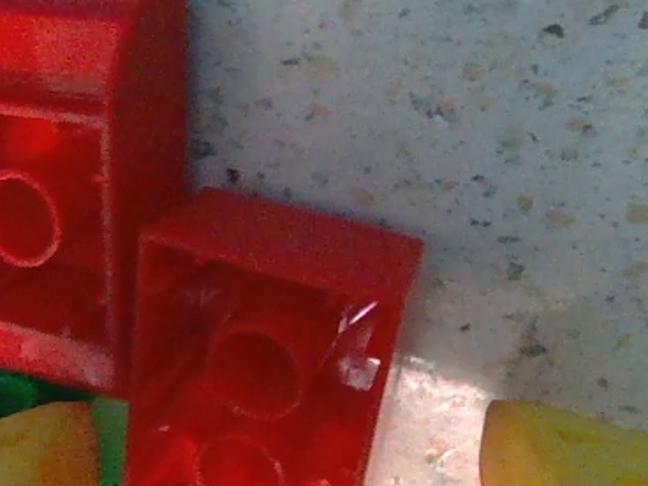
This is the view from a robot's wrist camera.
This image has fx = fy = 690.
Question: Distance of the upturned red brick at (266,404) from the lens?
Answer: ~3.5in

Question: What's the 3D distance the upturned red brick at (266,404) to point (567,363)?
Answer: ~1.6in

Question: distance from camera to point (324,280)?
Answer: ~3.2in

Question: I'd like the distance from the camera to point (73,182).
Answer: ~3.4in

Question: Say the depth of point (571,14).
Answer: ~3.2in

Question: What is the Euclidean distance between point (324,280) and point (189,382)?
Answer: ~1.2in

